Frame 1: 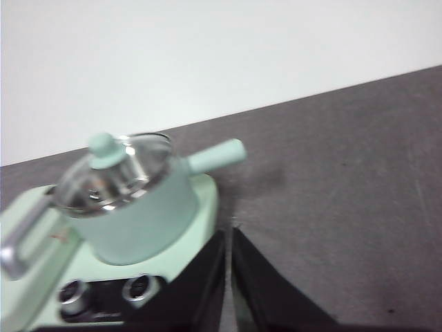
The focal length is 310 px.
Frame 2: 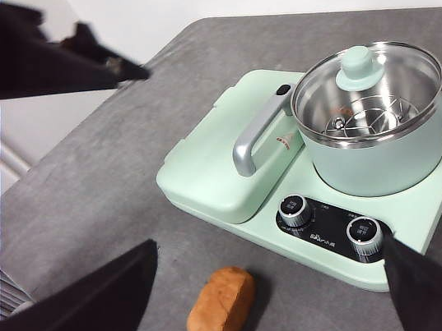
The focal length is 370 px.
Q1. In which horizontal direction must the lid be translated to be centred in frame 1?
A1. right

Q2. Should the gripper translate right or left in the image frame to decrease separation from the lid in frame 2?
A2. right

